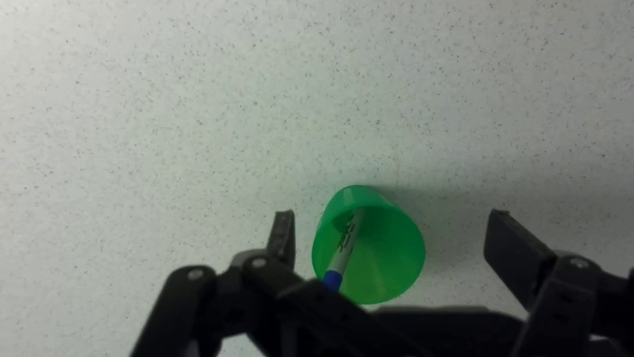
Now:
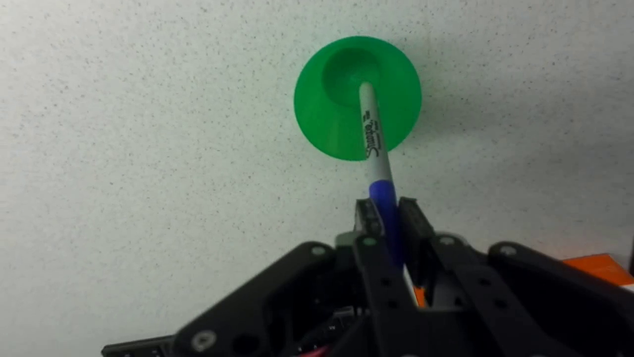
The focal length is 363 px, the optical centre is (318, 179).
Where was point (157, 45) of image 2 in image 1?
[150, 146]
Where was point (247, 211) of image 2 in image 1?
hidden
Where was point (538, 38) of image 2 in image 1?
[491, 182]
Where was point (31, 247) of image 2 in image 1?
out of view
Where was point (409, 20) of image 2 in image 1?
[382, 154]
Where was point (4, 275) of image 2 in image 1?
out of view
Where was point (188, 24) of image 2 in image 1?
[183, 132]
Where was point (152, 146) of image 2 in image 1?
[126, 234]
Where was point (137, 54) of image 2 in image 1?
[129, 151]
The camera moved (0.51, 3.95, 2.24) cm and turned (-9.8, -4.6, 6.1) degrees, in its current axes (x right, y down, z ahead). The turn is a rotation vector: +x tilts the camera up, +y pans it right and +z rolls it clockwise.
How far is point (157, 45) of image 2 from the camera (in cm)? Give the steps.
Match in image 1: (150, 146)
Lens distortion: small
With the camera's turn undone = (150, 146) rotated by (9.8, 4.6, -6.1) degrees = (175, 101)
Shift in y = 101 - 45 = 56 px
Pixels from centre = 101 - 179 = -78 px
Depth = (focal length × move down - pixels from centre × move ahead) / shift = (363 × 3.95 - (-78) × 2.24) / 56 = (1433.85 - (-174.72)) / 56 = 1608.57 / 56 = 28.7 cm
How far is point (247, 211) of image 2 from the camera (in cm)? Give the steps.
Match in image 1: hidden, so can't triangulate
Depth by eye ≈ 35.8 cm
